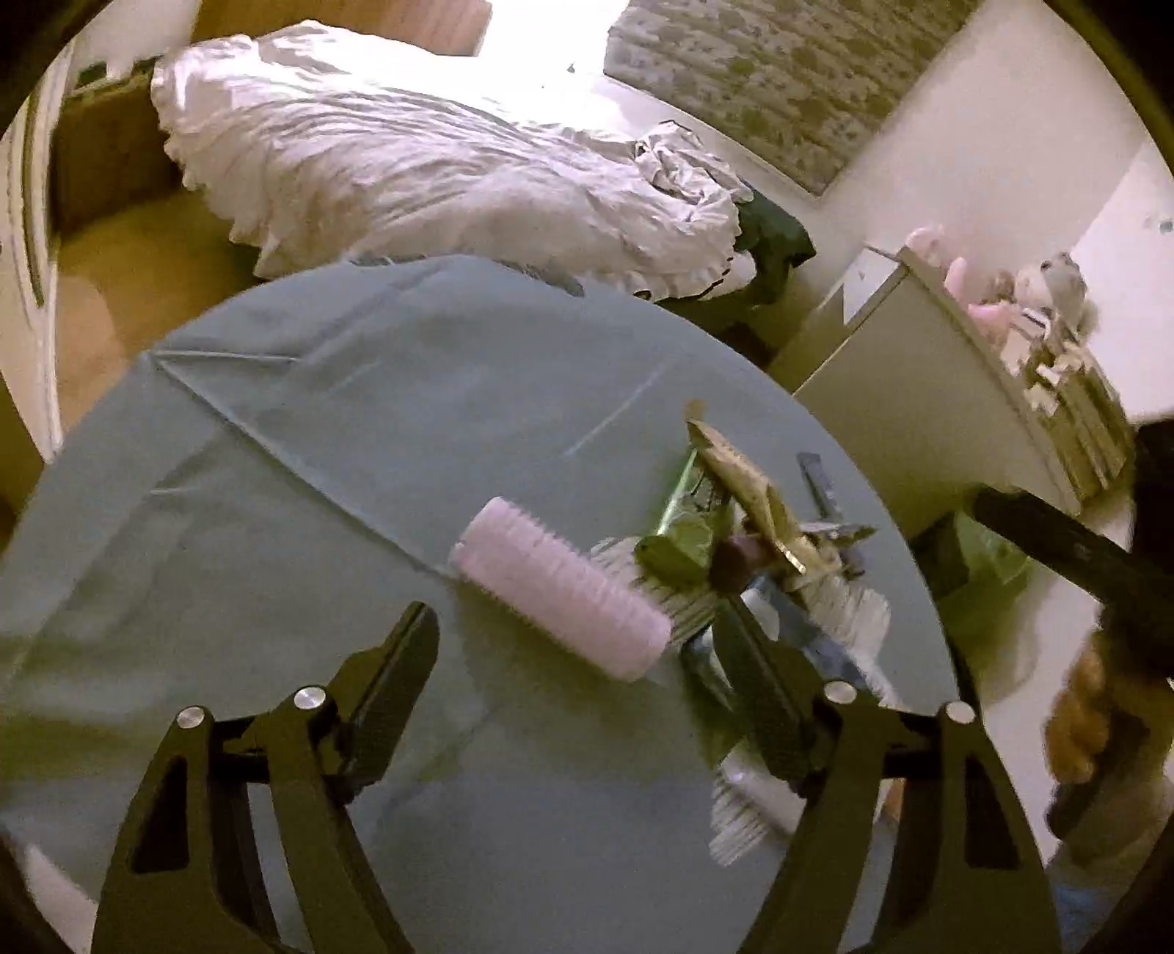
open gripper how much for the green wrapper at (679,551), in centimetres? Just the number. 2.7
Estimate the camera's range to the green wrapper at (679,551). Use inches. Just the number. 6.9
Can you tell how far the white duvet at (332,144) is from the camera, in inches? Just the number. 20.3
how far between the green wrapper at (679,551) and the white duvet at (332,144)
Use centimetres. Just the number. 83.7
